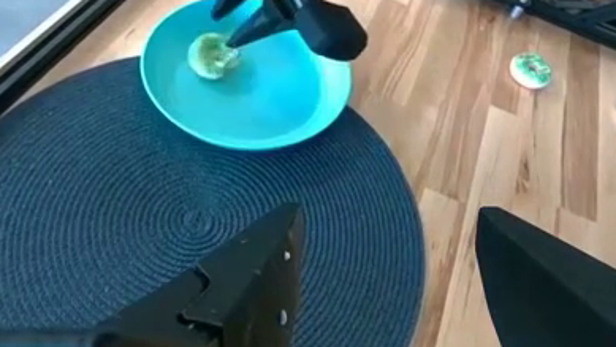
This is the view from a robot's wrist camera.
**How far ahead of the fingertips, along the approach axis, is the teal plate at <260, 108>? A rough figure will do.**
Around 39 centimeters

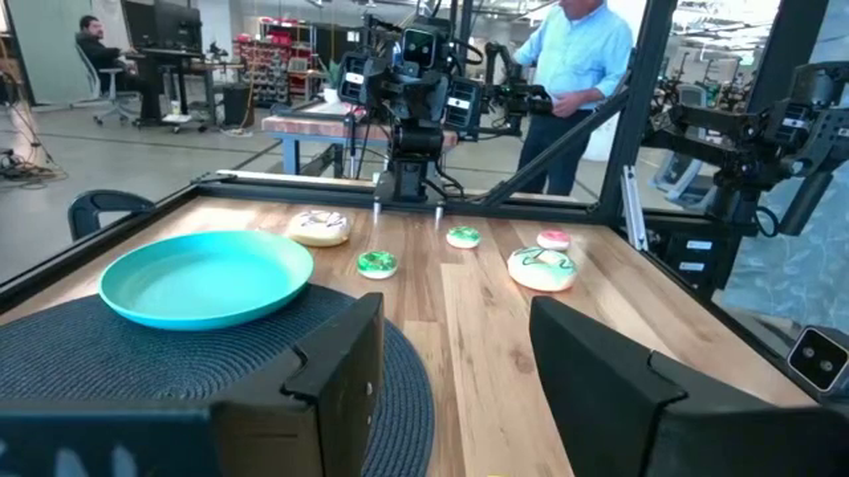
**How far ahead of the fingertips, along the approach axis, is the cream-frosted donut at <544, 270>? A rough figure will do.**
Around 40 centimeters

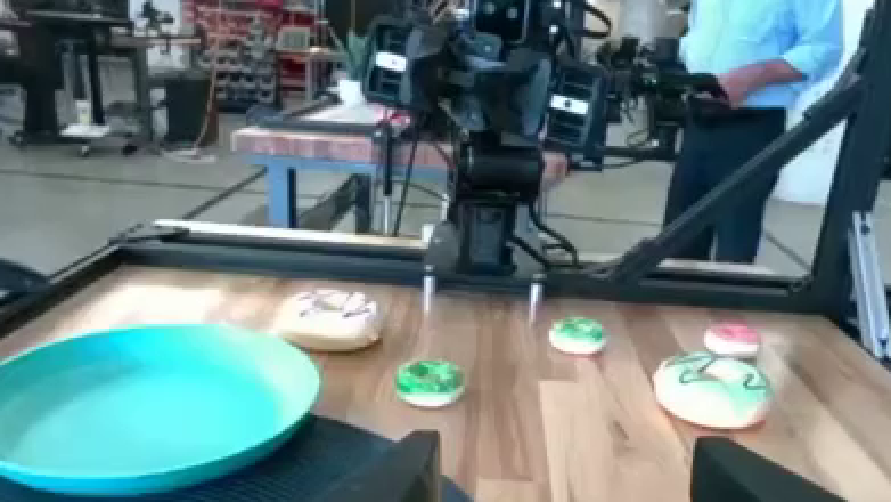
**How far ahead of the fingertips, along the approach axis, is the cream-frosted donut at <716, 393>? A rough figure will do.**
Around 40 centimeters

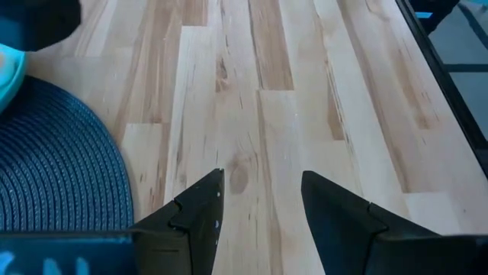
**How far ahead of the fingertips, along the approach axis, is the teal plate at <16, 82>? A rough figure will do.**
Around 15 centimeters

